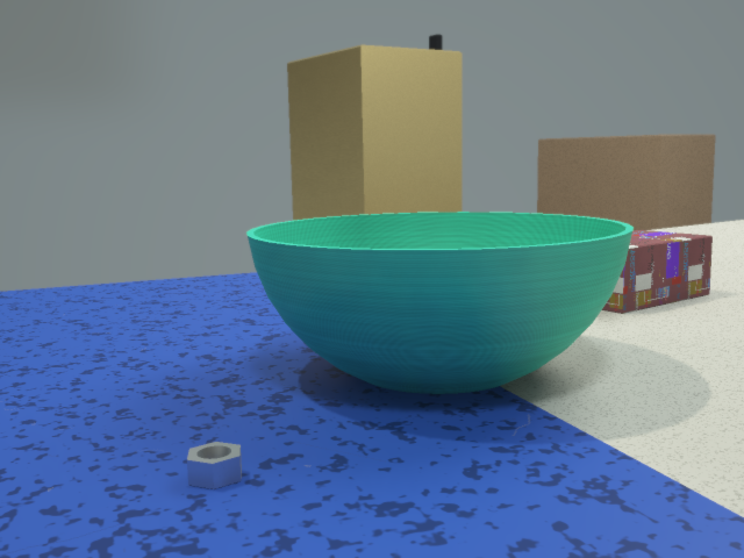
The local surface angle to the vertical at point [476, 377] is 50 degrees.
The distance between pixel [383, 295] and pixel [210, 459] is 8 centimeters.
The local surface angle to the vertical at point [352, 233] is 10 degrees.
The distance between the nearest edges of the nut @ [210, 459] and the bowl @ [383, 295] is 6 centimeters.
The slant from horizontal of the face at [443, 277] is 80 degrees.
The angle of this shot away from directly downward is 81 degrees.
